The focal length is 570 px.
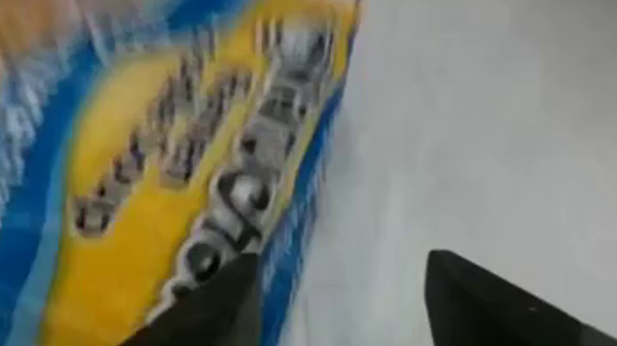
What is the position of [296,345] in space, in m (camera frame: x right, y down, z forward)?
(-0.003, 0.036, 0.119)

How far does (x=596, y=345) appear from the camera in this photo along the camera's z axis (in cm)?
6.9

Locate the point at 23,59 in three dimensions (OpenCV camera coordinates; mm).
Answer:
(-63, -25, 124)

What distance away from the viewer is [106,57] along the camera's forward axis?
0.128 meters

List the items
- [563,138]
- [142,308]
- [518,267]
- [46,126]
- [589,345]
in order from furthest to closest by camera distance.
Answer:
[563,138]
[518,267]
[46,126]
[142,308]
[589,345]

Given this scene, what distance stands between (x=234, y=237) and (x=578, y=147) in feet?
0.378

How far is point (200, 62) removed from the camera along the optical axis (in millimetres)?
129

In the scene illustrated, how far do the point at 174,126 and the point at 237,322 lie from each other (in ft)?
0.171

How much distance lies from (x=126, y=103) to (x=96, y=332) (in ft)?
0.164

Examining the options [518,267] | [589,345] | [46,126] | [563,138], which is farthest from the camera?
[563,138]

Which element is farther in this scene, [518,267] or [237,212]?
[518,267]

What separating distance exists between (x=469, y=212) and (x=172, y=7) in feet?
0.300

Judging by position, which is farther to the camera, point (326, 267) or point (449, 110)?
point (449, 110)

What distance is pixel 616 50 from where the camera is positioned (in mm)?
205

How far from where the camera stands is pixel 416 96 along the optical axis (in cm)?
17.6

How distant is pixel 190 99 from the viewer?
122mm

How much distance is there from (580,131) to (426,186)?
0.057 metres

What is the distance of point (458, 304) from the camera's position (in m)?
0.090

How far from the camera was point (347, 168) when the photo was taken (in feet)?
0.502

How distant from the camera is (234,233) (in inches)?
4.05

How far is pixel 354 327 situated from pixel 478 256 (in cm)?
3.7

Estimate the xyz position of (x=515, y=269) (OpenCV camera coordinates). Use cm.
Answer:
(4.9, 2.3, 13.8)

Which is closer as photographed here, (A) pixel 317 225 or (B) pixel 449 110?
(A) pixel 317 225
